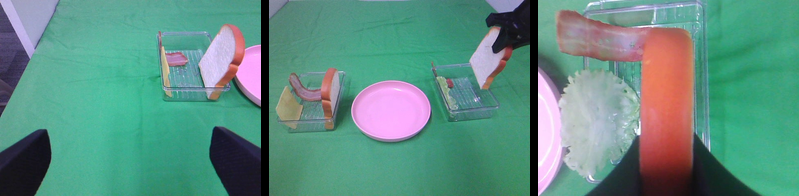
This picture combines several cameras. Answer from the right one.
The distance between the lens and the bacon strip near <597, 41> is 0.29 meters.
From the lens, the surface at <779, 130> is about 0.30 meters away.
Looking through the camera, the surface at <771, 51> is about 0.30 meters away.
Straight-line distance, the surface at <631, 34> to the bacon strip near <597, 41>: 0.04 meters.
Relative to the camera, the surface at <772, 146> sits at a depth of 0.30 meters.
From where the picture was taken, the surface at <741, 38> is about 0.30 meters away.
